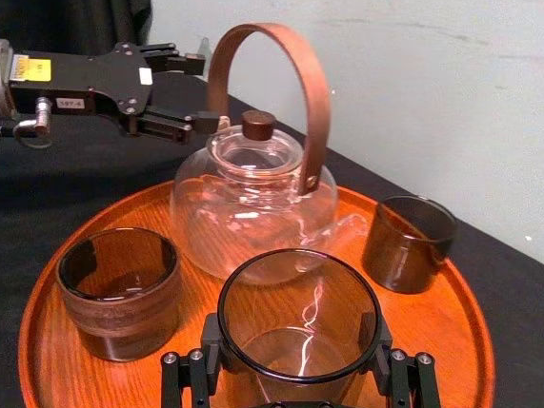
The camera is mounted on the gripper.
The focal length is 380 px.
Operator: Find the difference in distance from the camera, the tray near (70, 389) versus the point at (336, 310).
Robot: 3.7 cm
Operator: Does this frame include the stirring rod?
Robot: no
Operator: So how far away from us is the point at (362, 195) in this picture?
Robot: 46.0 cm
